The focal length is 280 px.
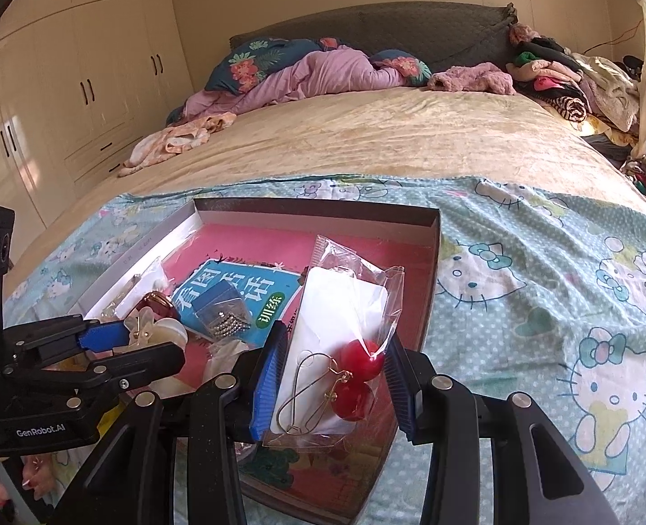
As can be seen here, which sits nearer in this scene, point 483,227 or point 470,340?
point 470,340

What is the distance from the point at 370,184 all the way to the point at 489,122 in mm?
482

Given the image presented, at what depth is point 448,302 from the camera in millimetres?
180

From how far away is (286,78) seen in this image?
1.167m

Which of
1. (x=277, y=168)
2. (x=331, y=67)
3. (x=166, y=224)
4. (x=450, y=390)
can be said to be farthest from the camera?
(x=331, y=67)

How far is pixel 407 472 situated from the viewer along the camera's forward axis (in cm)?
10.3

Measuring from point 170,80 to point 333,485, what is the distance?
9.996 ft

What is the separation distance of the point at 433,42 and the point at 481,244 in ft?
5.840

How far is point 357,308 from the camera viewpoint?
110 millimetres

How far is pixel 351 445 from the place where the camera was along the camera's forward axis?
11.9 cm

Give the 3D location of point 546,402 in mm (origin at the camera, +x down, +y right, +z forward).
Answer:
(79, 124, 101)

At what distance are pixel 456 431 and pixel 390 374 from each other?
0.042 meters

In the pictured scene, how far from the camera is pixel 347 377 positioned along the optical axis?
0.099 metres

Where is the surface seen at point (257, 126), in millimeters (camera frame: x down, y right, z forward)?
(-450, -223, 825)

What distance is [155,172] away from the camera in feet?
2.343

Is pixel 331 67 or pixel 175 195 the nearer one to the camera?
pixel 175 195

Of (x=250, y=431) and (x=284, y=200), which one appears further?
(x=284, y=200)

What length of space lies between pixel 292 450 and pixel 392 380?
0.247ft

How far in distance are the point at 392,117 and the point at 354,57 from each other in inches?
32.05

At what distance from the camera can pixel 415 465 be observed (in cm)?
10.5

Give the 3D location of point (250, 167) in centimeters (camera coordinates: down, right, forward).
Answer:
(-17.5, -13.6, 48.0)

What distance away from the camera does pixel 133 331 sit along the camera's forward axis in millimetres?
137

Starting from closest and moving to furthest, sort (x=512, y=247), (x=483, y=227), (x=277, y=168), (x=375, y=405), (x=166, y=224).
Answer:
1. (x=375, y=405)
2. (x=512, y=247)
3. (x=483, y=227)
4. (x=166, y=224)
5. (x=277, y=168)
